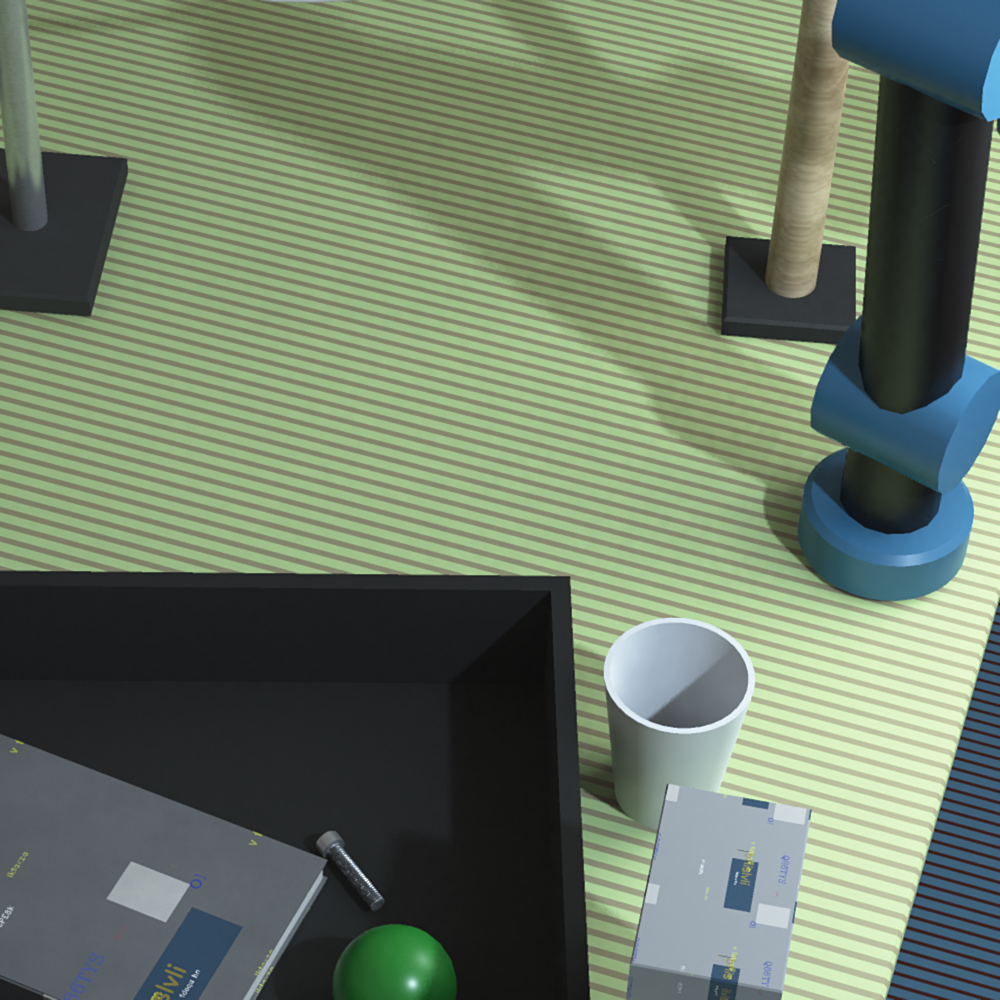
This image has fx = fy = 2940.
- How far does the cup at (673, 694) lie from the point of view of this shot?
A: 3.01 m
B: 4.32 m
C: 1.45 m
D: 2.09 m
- C
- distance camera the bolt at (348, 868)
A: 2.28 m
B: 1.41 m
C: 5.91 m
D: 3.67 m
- B
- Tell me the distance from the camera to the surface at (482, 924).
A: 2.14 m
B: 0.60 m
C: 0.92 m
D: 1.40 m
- D
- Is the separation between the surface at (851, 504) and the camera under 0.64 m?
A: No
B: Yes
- A
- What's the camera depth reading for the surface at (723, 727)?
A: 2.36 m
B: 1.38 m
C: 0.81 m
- B
